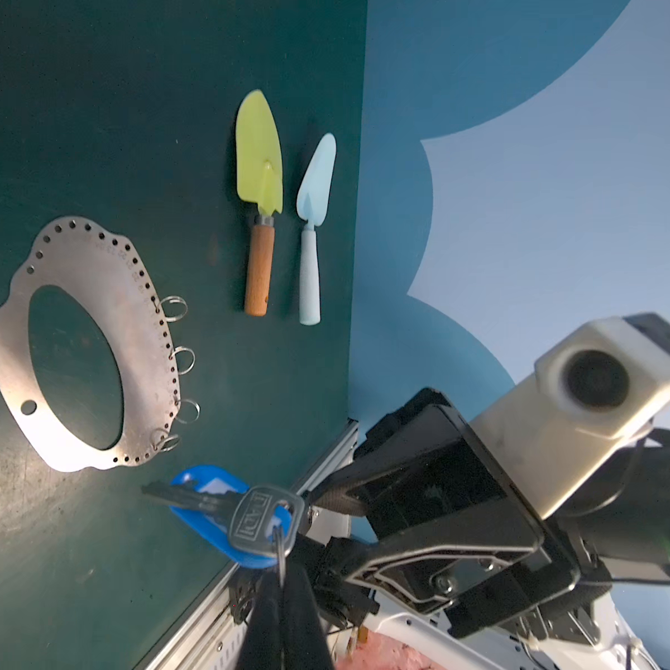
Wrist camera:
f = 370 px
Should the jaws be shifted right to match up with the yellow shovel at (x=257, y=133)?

no

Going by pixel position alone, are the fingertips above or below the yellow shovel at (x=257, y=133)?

below

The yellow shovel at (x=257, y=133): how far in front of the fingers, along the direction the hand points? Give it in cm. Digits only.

33.9

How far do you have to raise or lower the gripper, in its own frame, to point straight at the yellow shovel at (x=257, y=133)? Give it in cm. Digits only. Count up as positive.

11.4

